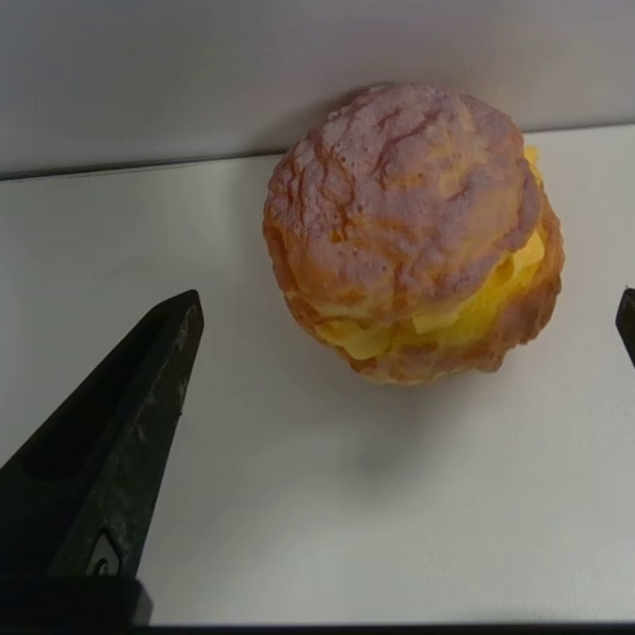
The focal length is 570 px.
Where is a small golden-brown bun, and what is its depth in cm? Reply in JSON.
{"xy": [405, 212], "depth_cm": 12.3}
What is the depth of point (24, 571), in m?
0.061
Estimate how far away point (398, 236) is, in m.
0.125
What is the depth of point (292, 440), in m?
0.179
